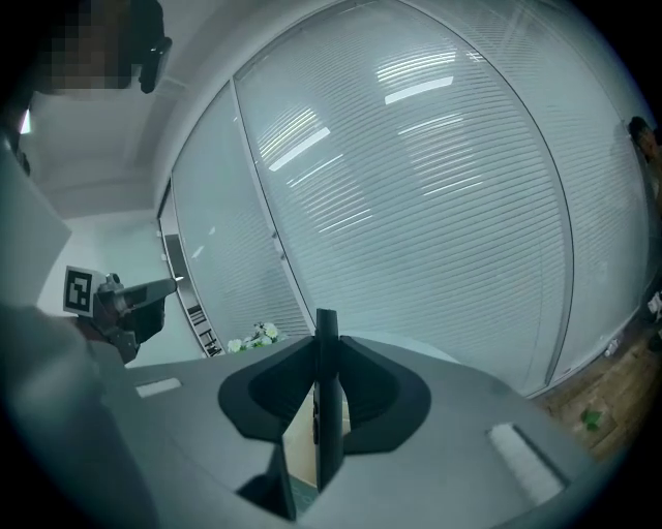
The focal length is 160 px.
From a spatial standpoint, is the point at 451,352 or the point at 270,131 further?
the point at 270,131

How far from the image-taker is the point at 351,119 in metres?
0.422

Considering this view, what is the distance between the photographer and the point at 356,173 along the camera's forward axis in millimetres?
466

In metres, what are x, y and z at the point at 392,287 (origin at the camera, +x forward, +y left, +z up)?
(0.503, -0.207, -0.087)

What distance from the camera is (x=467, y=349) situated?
425 mm

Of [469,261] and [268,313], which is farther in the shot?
[268,313]

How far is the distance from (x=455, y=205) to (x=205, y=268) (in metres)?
1.400

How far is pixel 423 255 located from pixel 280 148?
0.674m

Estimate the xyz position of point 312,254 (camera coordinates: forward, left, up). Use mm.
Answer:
(600, 70, 28)

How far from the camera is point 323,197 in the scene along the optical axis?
531 millimetres

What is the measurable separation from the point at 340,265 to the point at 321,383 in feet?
1.578

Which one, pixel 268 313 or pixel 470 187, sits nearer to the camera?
pixel 470 187

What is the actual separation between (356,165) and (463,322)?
0.643 meters

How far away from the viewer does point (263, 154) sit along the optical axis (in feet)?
1.911

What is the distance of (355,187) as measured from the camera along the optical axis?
48.0 cm

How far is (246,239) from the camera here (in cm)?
71.3

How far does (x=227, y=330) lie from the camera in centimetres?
101.5

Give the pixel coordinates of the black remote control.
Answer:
(328, 398)
